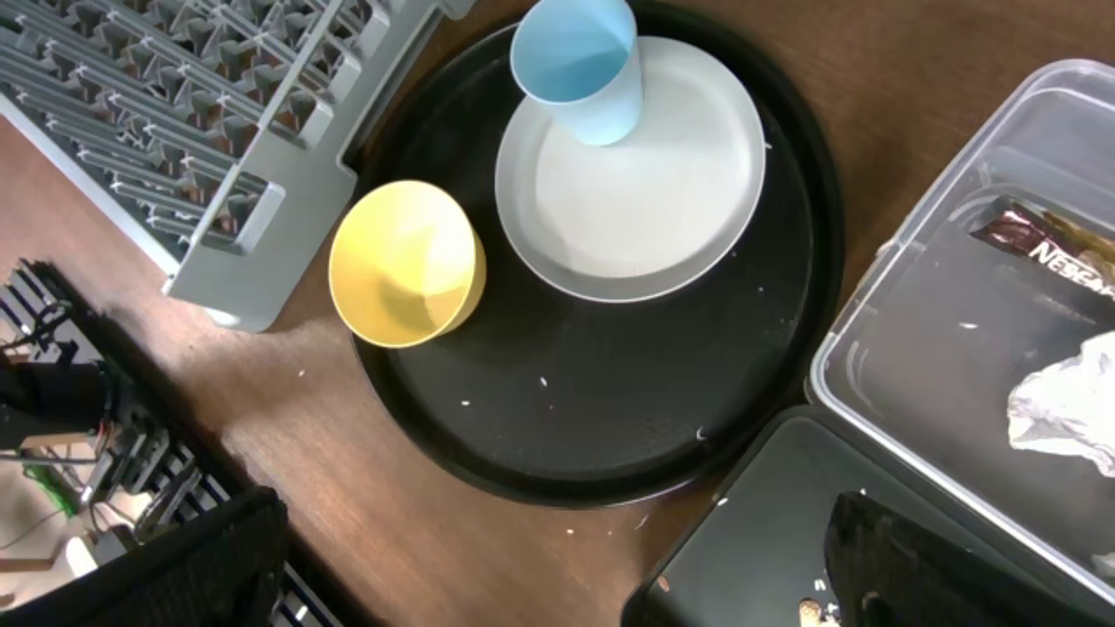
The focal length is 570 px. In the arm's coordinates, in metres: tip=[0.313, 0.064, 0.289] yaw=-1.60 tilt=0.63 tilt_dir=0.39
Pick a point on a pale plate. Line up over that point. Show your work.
Pale plate: at (624, 215)
Where the gripper would land: (681, 422)
Offset right in the image ≈ -0.035 m
Offset up in the image ≈ 0.145 m
Image right, in the arm's axes = (cos(yaw), sin(yaw)) = (cos(-1.60), sin(-1.60)) = (-0.029, -1.000)
Image up, in the arm's axes = (-sin(yaw), cos(yaw)) = (1.000, -0.029)
Move = offset right · image right + offset up · image up = -0.035 · (-0.029, -1.000) + 0.145 · (1.000, -0.029) = (0.146, 0.031) m
Target = tip + move = (0.313, 0.064) + (0.146, 0.031) = (0.459, 0.095) m
Length of the move = √(0.146² + 0.031²) = 0.149 m
Lined up already (within 0.02 m)? 0.149 ≥ 0.02, so no
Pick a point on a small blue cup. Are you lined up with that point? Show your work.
Small blue cup: at (575, 44)
Where the gripper would land: (681, 422)
Offset right in the image ≈ -0.055 m
Offset up in the image ≈ 0.242 m
Image right, in the arm's axes = (cos(yaw), sin(yaw)) = (cos(-1.60), sin(-1.60)) = (-0.029, -1.000)
Image up, in the arm's axes = (-sin(yaw), cos(yaw)) = (1.000, -0.029)
Move = offset right · image right + offset up · image up = -0.055 · (-0.029, -1.000) + 0.242 · (1.000, -0.029) = (0.244, 0.048) m
Target = tip + move = (0.313, 0.064) + (0.244, 0.048) = (0.557, 0.112) m
Length of the move = √(0.244² + 0.048²) = 0.249 m
Lined up (within 0.02 m)? 0.249 ≥ 0.02, so no
